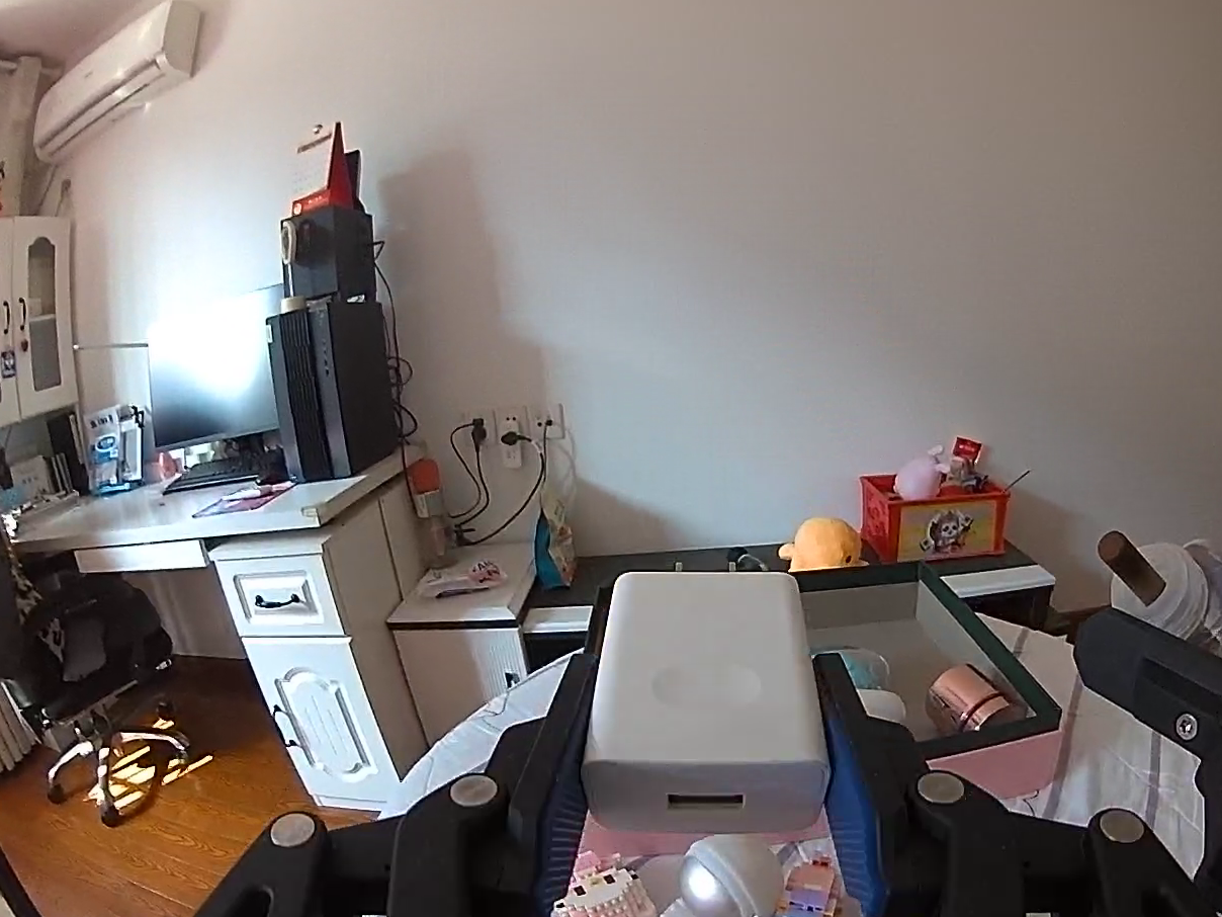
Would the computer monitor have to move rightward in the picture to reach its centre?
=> yes
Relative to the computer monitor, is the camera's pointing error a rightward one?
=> yes
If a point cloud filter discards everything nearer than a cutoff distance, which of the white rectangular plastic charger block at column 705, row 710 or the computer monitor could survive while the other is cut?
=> the computer monitor
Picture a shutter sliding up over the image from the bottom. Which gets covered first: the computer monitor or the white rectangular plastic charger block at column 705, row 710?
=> the white rectangular plastic charger block
